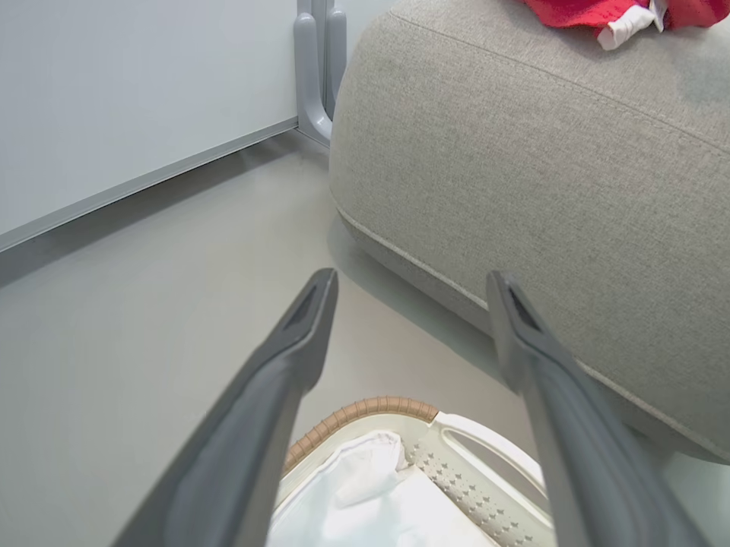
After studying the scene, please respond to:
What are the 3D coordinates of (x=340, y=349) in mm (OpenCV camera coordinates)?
(-28, 91, 454)

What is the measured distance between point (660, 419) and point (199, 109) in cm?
64.6

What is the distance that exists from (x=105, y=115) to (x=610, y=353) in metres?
0.58

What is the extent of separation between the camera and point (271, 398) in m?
0.07

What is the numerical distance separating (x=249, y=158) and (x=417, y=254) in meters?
0.44

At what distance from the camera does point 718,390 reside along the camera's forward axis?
10.23 inches

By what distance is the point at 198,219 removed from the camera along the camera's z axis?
1.880 feet

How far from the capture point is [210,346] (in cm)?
44.3

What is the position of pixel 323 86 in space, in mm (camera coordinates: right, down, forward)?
(-71, -331, 645)

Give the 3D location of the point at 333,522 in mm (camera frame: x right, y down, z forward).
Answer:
(-24, 195, 295)

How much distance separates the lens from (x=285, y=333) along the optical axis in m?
0.08

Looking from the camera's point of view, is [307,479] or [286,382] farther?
[307,479]

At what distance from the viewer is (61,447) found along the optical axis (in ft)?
1.19

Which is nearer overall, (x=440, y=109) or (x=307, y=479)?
(x=307, y=479)

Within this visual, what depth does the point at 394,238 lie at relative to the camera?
0.40 metres

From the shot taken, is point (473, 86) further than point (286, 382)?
Yes

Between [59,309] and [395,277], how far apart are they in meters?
0.41

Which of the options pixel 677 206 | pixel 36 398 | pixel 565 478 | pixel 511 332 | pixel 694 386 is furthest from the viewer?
pixel 36 398

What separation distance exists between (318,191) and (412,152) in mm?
345

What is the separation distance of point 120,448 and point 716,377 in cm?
52.2

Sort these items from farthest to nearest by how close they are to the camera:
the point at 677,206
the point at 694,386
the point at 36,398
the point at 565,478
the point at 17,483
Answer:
the point at 36,398 > the point at 17,483 > the point at 694,386 > the point at 677,206 > the point at 565,478

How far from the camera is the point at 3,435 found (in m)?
0.36

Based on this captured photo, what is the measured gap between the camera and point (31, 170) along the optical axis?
0.41m
